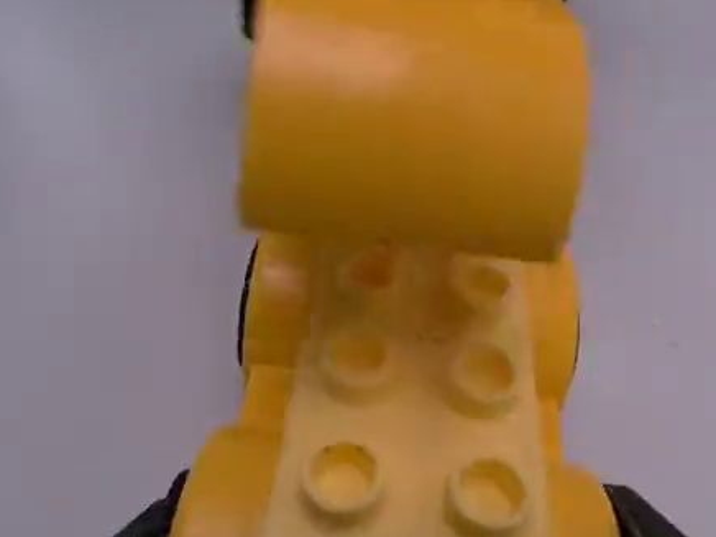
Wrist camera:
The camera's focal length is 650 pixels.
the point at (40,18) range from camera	220 millimeters
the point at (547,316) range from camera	98 millimeters
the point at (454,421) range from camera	77 millimeters
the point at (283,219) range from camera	65 millimeters
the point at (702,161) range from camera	199 millimeters
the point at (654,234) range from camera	172 millimeters
